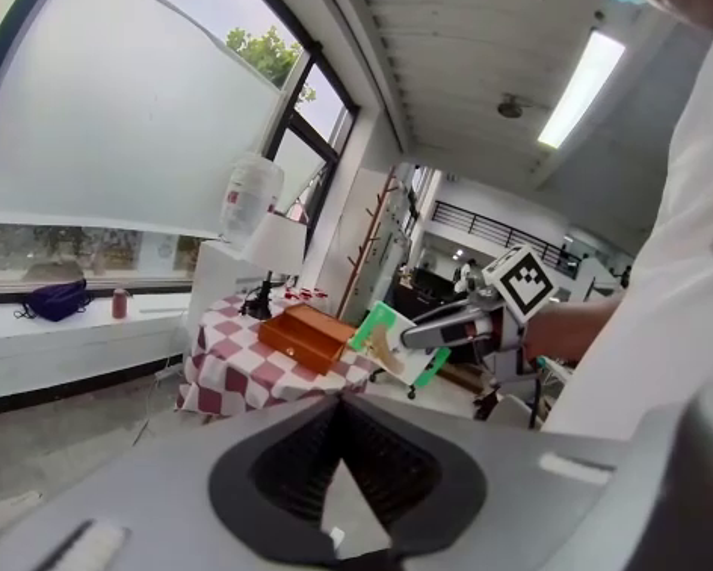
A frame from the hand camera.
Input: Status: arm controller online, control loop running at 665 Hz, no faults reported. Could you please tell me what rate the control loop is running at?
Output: 665 Hz
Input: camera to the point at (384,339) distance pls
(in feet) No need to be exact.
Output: 1 ft.
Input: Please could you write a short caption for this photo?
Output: A gripper's view of a checkered table and a handheld device in a bright room.
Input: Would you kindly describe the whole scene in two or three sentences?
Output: The camera looks over a gripper into a bright indoor space with large windows on the left and a lit ceiling lamp above. A table with a checkered cloth holds a lamp and an open orange-brown box, and a large water jug stands behind it. On the right, a person in white is beside a gripper-like device that holds a flat white and green object.
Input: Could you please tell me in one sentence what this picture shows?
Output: A wide-angle view over a gripper's dark jaws shows a bright room with a checkered table, while another gripper-like device with a black-and-white marker holds a flat white and green item.
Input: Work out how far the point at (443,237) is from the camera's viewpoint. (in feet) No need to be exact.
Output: 18 ft.
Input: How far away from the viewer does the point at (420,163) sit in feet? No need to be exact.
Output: 11 ft.
